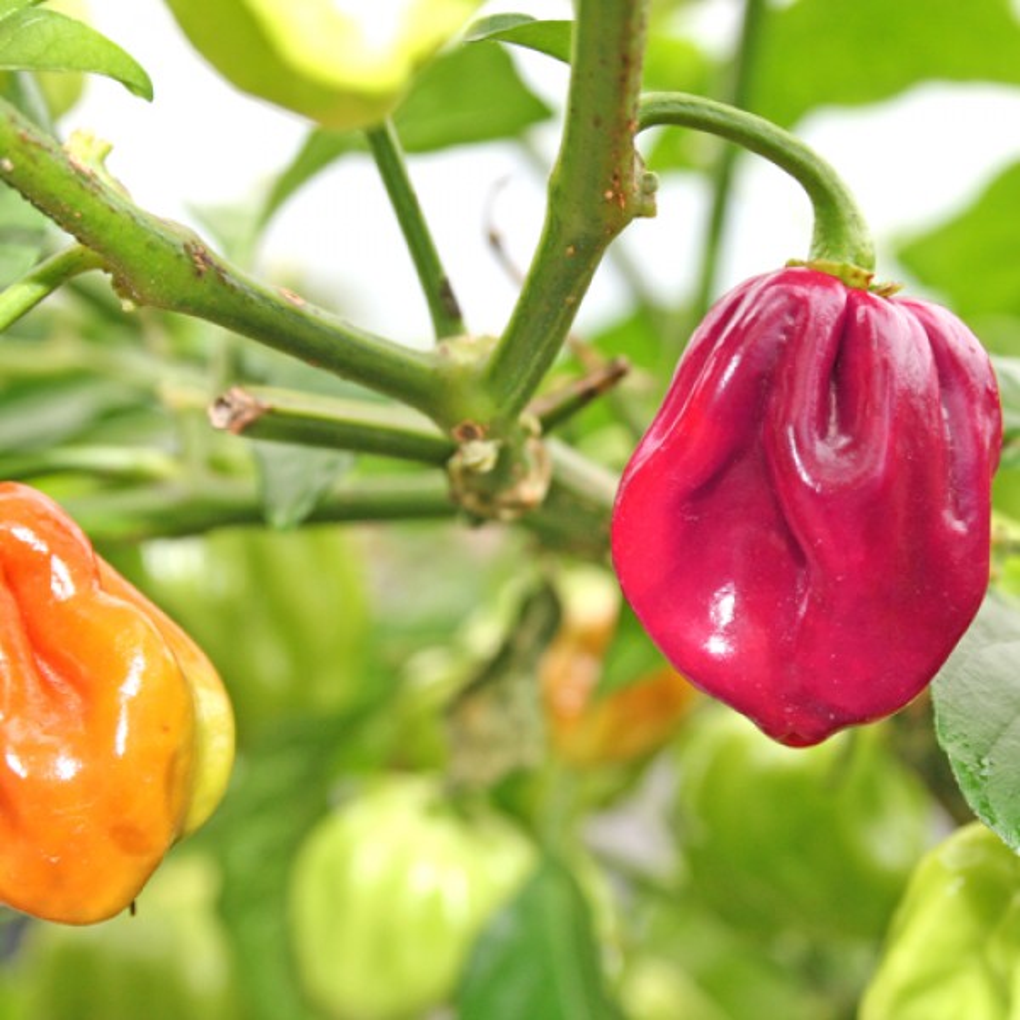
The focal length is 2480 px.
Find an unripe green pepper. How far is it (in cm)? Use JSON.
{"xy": [798, 828], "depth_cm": 37.0}
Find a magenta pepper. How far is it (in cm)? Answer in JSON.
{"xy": [813, 504], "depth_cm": 23.1}
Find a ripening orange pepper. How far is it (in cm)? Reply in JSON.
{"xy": [609, 713], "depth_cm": 41.1}
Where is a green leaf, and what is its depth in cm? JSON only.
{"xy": [432, 116], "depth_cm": 33.6}
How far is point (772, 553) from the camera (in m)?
0.235
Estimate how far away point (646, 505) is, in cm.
23.5
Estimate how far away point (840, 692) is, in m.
0.227
